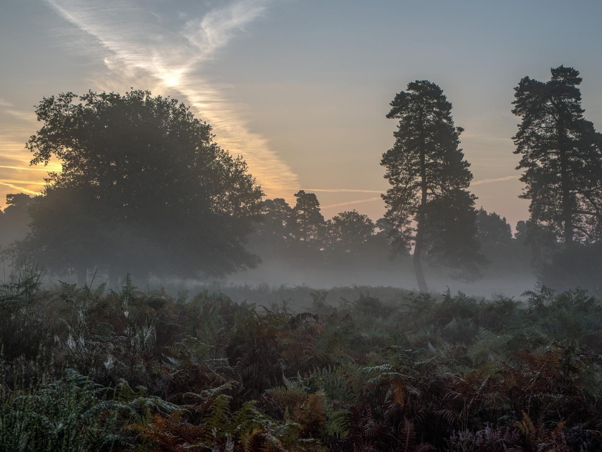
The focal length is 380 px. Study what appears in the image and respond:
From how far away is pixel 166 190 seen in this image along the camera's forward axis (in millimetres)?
22035

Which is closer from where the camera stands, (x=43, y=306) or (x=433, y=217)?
(x=43, y=306)

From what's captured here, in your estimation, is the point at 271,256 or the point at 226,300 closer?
the point at 226,300

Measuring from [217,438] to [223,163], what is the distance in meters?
26.5

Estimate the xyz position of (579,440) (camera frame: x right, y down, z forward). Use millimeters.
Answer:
(2028, 1560, 2725)

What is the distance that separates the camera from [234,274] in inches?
2344

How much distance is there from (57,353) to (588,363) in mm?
5471

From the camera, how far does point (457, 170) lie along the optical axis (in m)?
30.7

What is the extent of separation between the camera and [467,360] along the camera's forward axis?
19.5 ft

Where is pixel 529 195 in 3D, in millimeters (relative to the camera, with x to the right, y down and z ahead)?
(18228, -2449, 30018)

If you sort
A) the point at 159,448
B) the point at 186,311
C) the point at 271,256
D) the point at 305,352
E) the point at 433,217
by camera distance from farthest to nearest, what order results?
the point at 271,256 > the point at 433,217 > the point at 186,311 > the point at 305,352 > the point at 159,448

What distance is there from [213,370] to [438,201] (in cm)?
3027

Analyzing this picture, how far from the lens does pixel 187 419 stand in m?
2.84

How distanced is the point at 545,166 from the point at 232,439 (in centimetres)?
3319

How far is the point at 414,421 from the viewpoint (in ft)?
10.2

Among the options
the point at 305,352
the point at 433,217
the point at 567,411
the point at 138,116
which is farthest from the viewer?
the point at 433,217

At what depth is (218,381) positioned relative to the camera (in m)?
3.63

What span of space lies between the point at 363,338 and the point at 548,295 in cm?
695

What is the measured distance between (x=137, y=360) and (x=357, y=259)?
186ft

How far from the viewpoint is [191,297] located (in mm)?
22900

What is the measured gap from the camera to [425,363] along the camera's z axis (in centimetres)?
409

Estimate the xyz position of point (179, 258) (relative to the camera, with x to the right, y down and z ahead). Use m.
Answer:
(-7.72, 2.10, 24.41)

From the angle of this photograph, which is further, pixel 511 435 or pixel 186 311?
pixel 186 311
